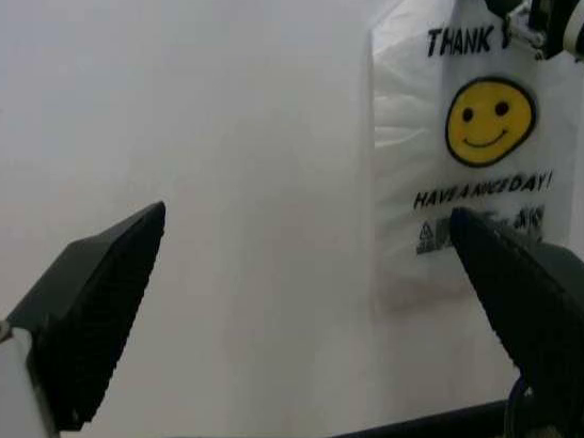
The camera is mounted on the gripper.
What depth does the camera see pixel [494, 91] at (cm)? Digits only. 45.5
Q: distance between pixel [107, 416] and pixel [143, 198] (cm)? Digits only. 26.2
Report the point-to-point distance between pixel [494, 91] and pixel [457, 180]. [cm] Digits only. 9.7
I need the actual distance from pixel [379, 142] to pixel [570, 82], not the on-screen one. [cm] Digits only. 26.7
What's the depth to pixel [143, 198] (cm)? Digits only. 43.9
Pixel [457, 180] is how far from the camera (cm)? Digits only. 46.3
